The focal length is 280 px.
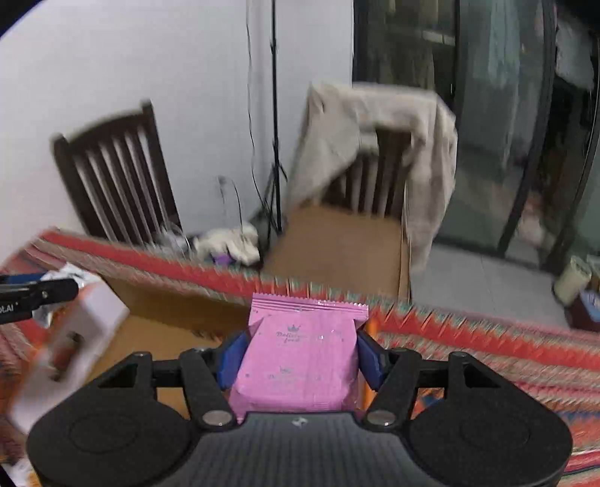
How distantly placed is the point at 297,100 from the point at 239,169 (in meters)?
0.49

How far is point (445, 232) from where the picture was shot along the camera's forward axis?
168.0cm

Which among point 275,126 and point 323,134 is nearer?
point 323,134

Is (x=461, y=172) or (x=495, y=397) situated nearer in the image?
(x=495, y=397)

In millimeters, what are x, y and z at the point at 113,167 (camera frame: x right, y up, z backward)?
(-586, 323, -681)

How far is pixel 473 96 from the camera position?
1106 millimetres

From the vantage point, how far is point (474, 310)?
1.26 m

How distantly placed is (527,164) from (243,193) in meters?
1.73

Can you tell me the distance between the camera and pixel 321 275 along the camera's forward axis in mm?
741

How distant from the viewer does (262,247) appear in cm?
94.1

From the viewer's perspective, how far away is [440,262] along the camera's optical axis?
5.089 ft

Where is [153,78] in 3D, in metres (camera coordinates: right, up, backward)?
(-0.522, 0.678, -0.703)

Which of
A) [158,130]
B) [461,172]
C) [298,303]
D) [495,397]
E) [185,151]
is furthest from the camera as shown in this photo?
[461,172]

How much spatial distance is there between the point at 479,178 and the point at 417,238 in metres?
0.95

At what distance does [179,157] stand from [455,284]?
1.53 m

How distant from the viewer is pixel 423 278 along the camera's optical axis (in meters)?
1.44

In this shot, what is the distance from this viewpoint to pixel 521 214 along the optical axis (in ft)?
4.45
